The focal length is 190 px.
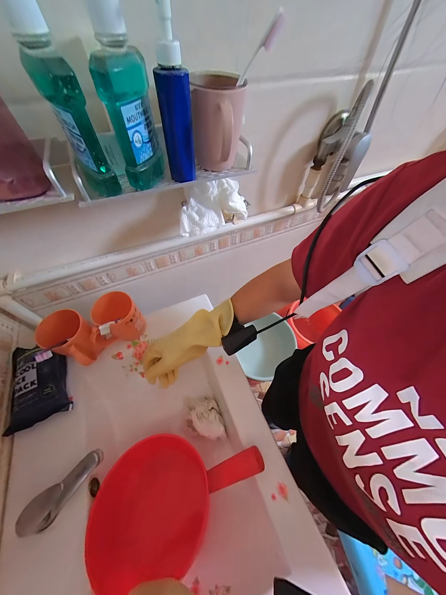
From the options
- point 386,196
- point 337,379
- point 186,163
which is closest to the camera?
point 386,196

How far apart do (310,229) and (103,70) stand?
0.723 metres

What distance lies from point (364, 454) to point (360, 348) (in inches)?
4.45

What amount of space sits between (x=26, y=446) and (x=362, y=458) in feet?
1.796

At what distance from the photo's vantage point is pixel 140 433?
0.450 metres

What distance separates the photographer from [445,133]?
0.682 meters

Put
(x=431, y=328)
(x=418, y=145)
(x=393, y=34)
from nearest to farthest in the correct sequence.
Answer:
(x=431, y=328)
(x=393, y=34)
(x=418, y=145)

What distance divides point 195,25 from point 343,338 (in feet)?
1.261

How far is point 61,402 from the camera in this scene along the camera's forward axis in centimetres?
38.4

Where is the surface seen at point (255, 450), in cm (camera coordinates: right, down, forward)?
(5.6, 26.4, 33.3)

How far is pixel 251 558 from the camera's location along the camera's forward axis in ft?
1.015

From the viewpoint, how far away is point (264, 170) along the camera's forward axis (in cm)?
50.2

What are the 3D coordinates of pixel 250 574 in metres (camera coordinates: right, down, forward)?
(0.042, 0.422, 0.295)

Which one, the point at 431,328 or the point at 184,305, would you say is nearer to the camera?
the point at 431,328

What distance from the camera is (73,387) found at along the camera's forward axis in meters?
0.427

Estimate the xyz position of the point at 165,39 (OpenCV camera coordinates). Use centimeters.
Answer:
(-6.1, -27.3, 20.5)

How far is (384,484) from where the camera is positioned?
0.181 meters

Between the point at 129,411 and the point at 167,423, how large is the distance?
98 millimetres

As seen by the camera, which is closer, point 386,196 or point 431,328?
point 431,328

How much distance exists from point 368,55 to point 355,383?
64.0cm

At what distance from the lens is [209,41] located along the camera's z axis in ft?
0.726

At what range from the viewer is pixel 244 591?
28.1 centimetres

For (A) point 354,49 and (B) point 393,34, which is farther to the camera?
(A) point 354,49
